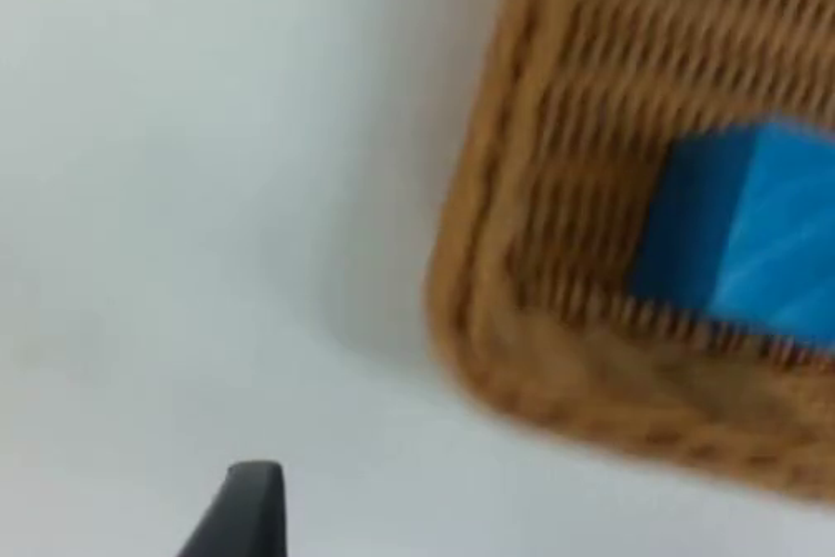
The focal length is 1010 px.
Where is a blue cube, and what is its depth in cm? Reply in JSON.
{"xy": [738, 249], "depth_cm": 25.6}
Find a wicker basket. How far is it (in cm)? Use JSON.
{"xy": [666, 14], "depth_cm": 29.4}
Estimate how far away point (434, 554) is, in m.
0.303
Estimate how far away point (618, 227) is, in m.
0.301
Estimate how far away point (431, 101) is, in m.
0.302
